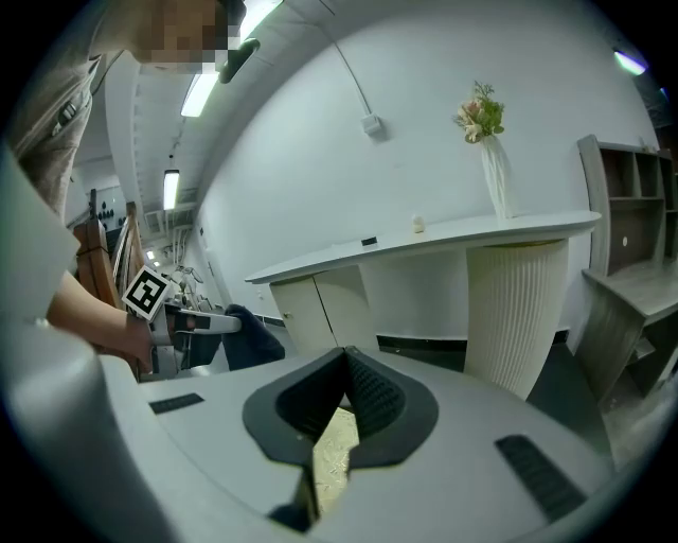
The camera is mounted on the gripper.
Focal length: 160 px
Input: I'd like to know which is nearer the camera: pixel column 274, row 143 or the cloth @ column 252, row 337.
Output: cloth @ column 252, row 337
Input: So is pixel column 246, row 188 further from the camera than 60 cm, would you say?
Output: yes
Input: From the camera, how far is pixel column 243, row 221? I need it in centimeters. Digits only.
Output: 160.9
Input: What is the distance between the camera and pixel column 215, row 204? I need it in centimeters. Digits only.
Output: 197.1
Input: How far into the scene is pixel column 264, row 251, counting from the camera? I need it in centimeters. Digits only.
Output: 152.9
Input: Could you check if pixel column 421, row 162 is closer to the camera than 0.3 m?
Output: no
